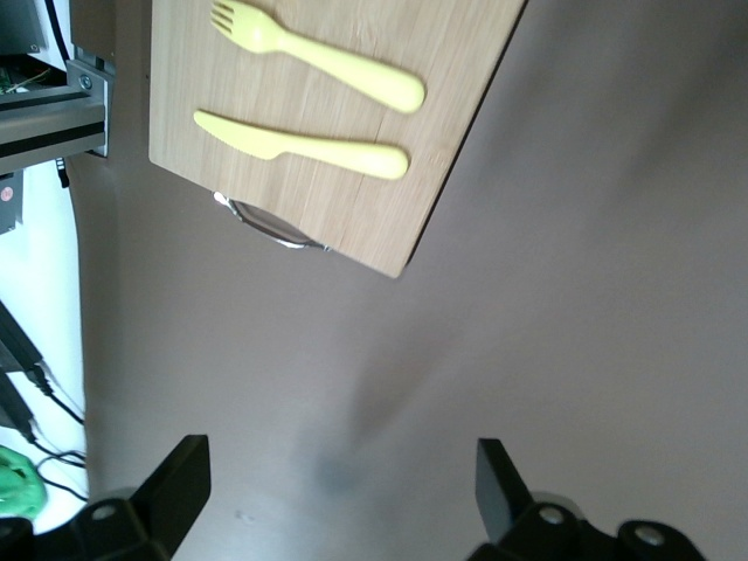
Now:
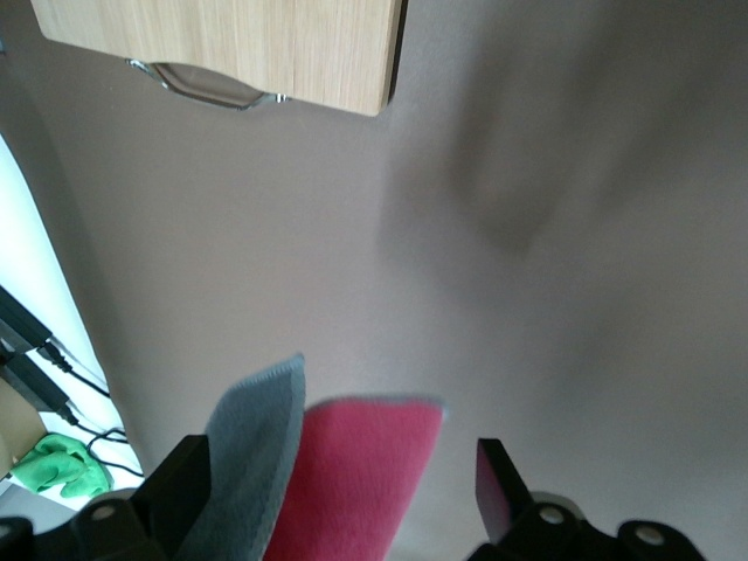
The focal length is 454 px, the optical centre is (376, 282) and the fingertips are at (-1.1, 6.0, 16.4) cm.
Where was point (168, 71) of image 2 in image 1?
[243, 207]
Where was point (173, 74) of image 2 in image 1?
[246, 209]
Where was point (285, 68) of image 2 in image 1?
[337, 233]
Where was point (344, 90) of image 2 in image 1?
[376, 257]
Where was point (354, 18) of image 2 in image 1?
[395, 219]
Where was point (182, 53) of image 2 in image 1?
[260, 202]
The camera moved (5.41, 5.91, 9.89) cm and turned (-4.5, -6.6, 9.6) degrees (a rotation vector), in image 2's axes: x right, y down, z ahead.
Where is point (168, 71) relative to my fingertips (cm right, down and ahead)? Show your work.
Match in image 1: (243, 207)
Lens distortion: small
With the camera's turn undone = (243, 207) rotated by (4.5, 6.6, -9.6) degrees = (283, 191)
Parallax in y = 191 - 71 = 120 px
Pixels from centre = 191 - 282 = -91 px
Depth = (focal length * move down - pixels from centre * move ahead) / parallax = (454 * 5.91 - (-91) * 9.89) / 120 = (2683.14 - (-899.99)) / 120 = 3583.13 / 120 = 29.9 cm
Right of the camera ≈ -13.8 cm
Down from the camera ≈ -14.0 cm
From the fingertips = (right, down, depth) - fingertips = (-13.8, -14.0, 29.9) - (-1.1, 6.0, 16.4) = (-12.7, -20.0, 13.5) cm
Is that point where the fingertips would close? no
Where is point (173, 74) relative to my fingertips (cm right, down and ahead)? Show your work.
Match in image 1: (246, 209)
Lens distortion: small
With the camera's turn undone = (246, 209) rotated by (4.5, 6.6, -9.6) degrees = (286, 193)
Parallax in y = 193 - 74 = 119 px
Pixels from centre = 193 - 282 = -89 px
Depth = (focal length * move down - pixels from centre * move ahead) / parallax = (454 * 5.91 - (-89) * 9.89) / 119 = (2683.14 - (-880.21)) / 119 = 3563.35 / 119 = 29.9 cm
Right of the camera ≈ -13.6 cm
Down from the camera ≈ -13.9 cm
From the fingertips = (right, down, depth) - fingertips = (-13.6, -13.9, 29.9) - (-1.1, 6.0, 16.4) = (-12.5, -19.9, 13.5) cm
Is that point where the fingertips would close? no
